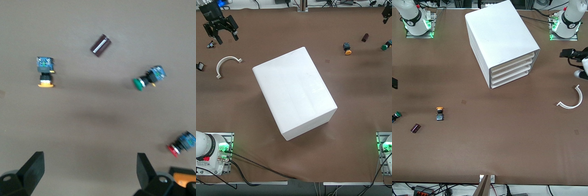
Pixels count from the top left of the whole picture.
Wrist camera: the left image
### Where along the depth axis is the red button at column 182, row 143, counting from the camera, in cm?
approximately 44.9 centimetres

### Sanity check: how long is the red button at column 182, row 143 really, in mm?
approximately 78 millimetres

